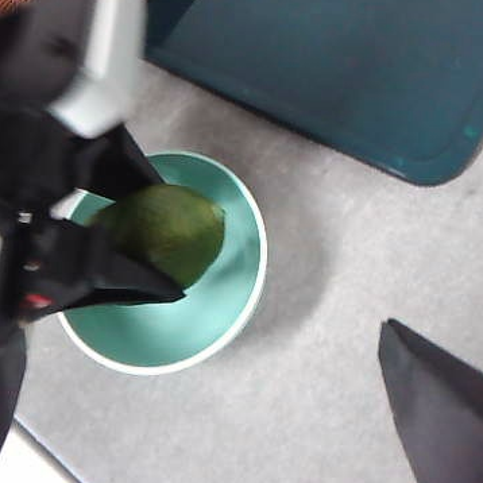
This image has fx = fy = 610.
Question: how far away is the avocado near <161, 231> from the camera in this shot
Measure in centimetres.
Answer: ~26.2 cm

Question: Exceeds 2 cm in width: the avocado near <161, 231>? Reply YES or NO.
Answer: YES

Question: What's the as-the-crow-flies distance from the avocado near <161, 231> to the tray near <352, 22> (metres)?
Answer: ~0.216 m

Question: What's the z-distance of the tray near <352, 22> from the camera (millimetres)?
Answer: ~394 mm

